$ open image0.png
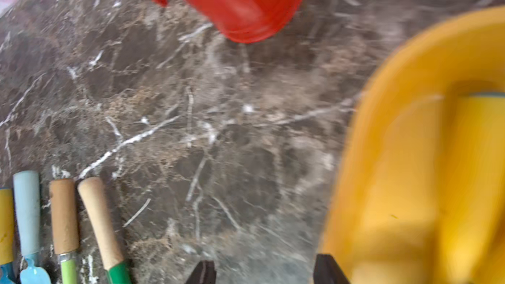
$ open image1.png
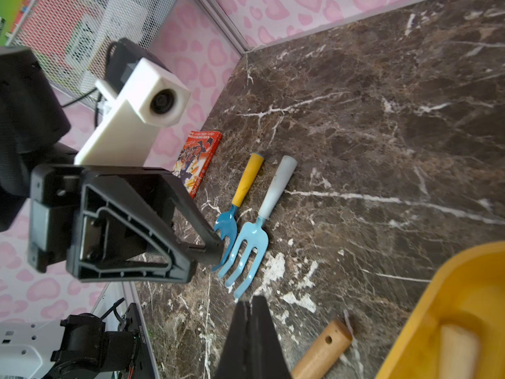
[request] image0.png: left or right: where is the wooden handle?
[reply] left
